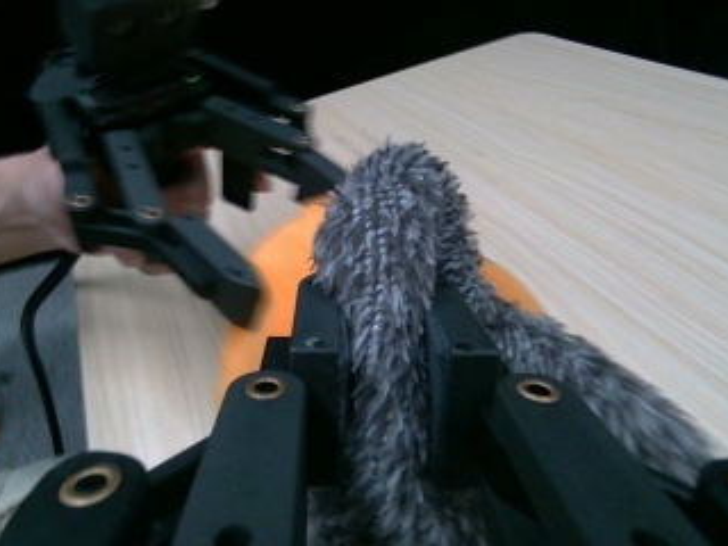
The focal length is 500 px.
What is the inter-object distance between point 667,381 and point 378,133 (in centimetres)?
32.6

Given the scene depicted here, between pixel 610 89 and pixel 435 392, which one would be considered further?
pixel 610 89

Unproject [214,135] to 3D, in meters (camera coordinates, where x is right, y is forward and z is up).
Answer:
(-0.062, 0.201, 0.057)

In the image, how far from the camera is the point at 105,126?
17.5cm

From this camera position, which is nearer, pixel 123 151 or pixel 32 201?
pixel 123 151

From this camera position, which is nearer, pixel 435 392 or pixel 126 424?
pixel 435 392

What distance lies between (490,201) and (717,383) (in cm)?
18.3

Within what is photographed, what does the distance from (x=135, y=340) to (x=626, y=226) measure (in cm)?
32.5

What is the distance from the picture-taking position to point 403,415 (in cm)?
7.6

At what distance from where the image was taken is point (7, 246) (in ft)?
0.876

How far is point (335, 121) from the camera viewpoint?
513 millimetres

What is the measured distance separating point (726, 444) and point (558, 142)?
0.911 feet

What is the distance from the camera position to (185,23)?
0.198 meters

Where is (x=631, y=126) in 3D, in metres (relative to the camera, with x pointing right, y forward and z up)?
(0.226, 0.438, 0.125)

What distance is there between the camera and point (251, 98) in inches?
8.21

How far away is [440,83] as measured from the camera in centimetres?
55.6

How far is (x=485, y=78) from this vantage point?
0.552 metres
